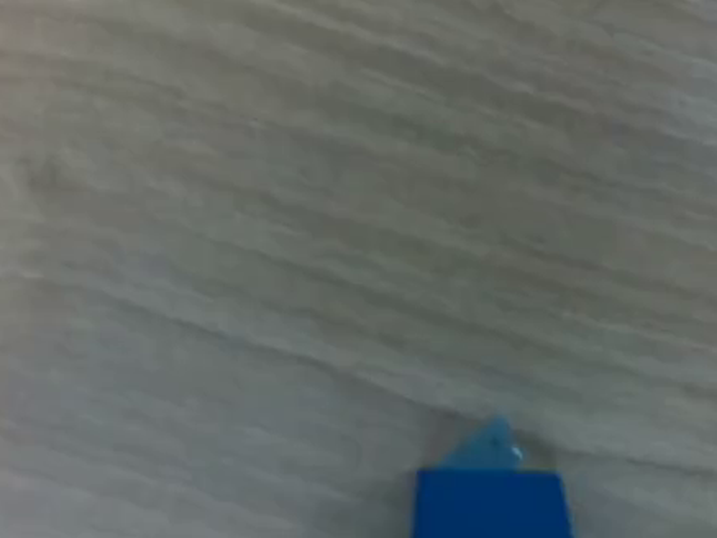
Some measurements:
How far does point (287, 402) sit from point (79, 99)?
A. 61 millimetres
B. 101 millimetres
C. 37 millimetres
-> A
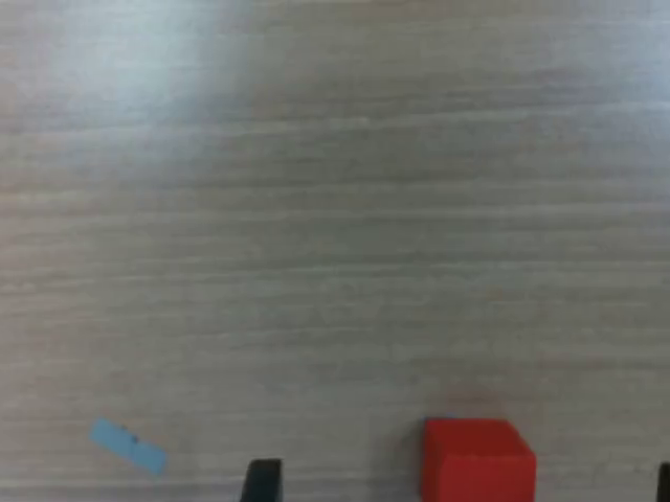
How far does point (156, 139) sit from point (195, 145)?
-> 11 millimetres
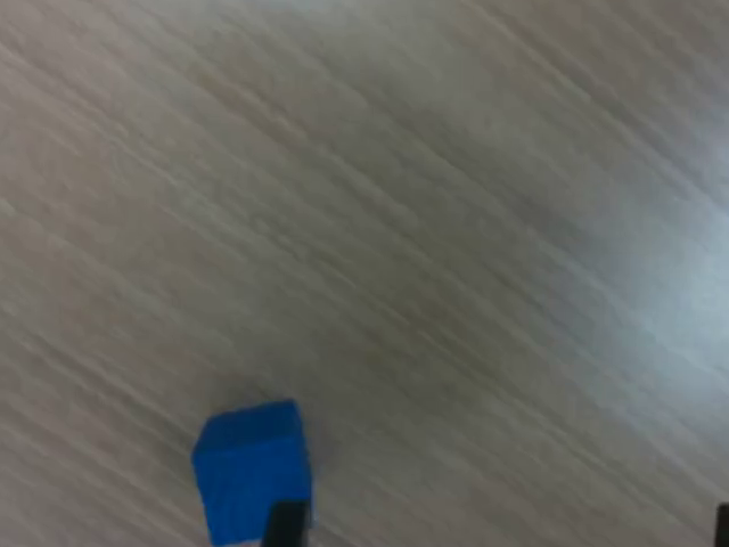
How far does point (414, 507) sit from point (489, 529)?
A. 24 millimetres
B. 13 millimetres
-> A
